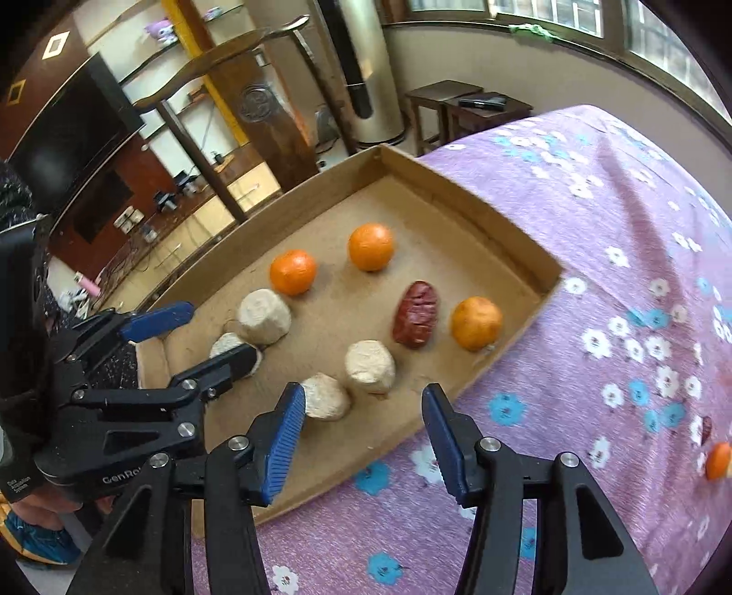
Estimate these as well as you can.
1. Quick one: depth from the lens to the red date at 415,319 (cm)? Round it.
17
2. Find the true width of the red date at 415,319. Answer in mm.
26
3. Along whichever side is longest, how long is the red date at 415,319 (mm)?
43
